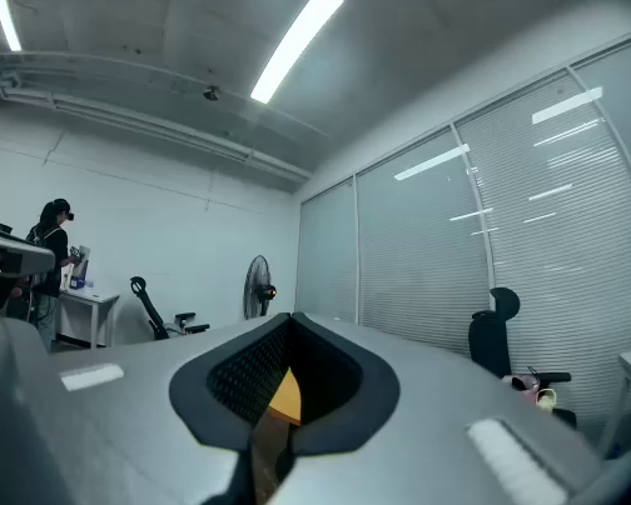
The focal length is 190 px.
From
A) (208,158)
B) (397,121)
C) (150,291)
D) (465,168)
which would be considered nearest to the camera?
(465,168)

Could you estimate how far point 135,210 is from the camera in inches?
64.50

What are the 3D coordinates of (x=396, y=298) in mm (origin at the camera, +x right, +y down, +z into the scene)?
(641, 371, 1481)

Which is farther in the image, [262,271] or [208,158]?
[208,158]

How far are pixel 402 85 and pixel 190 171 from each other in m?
2.78

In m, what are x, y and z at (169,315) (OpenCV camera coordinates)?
(-1.656, 0.797, 1.825)

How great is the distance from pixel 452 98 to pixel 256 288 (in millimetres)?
2534

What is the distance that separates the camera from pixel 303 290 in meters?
2.50

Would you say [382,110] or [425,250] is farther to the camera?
[382,110]

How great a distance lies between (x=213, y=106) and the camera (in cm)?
198.4

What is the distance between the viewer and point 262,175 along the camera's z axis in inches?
108.12

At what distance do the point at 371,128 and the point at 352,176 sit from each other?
592 mm

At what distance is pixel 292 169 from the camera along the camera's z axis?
2.46m

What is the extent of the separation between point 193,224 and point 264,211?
103.9cm

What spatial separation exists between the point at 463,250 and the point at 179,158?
318.6 cm

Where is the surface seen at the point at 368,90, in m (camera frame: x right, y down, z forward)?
(0.717, -1.950, 1.811)

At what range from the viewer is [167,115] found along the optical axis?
1.61 metres

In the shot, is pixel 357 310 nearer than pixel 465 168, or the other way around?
pixel 465 168

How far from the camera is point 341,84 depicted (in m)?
1.82

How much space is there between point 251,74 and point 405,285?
296.7cm

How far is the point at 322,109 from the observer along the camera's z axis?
2171 mm

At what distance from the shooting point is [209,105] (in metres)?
1.92

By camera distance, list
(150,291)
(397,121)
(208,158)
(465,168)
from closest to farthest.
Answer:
1. (465,168)
2. (397,121)
3. (150,291)
4. (208,158)
